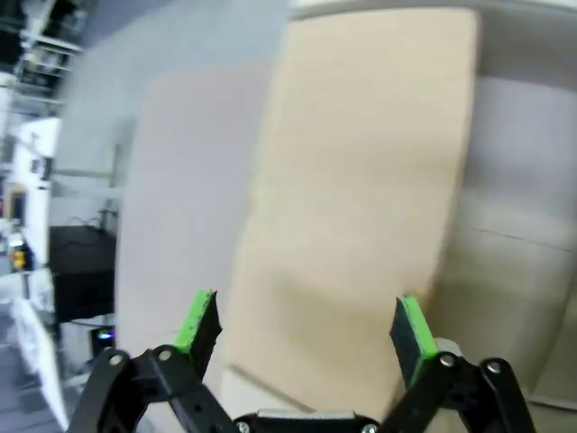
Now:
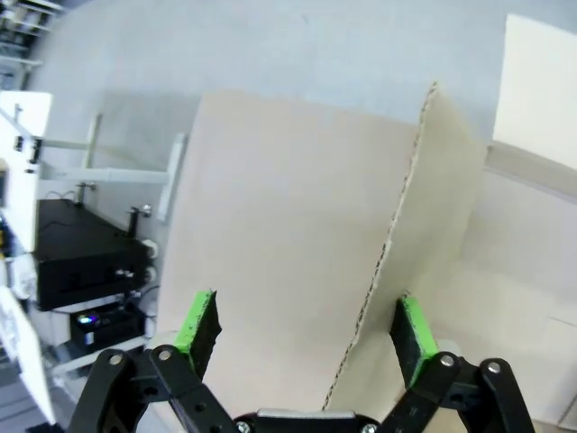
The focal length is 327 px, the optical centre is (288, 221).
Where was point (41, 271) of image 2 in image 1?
[57, 284]
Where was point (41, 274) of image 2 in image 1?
[56, 287]
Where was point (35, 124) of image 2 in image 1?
[45, 146]
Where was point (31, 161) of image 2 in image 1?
[42, 178]
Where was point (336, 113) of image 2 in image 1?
[230, 66]
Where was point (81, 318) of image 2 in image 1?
[101, 335]
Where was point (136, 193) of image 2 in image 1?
hidden
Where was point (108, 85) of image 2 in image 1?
[124, 116]
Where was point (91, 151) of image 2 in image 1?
[112, 179]
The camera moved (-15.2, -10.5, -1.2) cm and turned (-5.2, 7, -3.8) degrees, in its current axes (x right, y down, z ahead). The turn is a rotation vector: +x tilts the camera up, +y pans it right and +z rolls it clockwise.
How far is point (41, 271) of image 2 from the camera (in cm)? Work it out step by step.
In image 1: (57, 284)
Lens distortion: too large to triangulate
Depth by eye: about 105.9 cm
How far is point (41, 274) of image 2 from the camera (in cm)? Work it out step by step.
In image 1: (56, 287)
Lens distortion: too large to triangulate
Depth by eye: about 105.8 cm
